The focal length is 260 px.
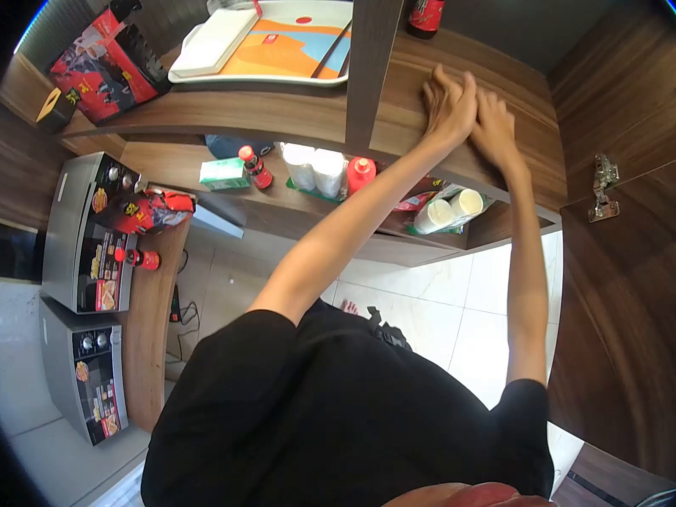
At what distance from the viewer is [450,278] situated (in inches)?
60.21

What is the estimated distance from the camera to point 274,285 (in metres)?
0.265

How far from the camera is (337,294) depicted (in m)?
1.488

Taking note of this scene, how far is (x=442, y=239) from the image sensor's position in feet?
2.444

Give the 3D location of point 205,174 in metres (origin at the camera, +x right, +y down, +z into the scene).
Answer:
(-0.401, -0.234, 0.683)

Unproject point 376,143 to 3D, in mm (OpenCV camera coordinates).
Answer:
(50, -147, 323)

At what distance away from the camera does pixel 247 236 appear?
159.4cm

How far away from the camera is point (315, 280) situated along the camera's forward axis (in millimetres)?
279

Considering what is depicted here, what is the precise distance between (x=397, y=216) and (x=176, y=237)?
0.724 metres

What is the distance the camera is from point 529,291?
0.888ft

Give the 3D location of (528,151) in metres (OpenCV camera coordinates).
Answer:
(0.310, -0.170, 0.315)

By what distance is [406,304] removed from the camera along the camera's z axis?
4.857 feet

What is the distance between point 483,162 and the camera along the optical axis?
0.321 m
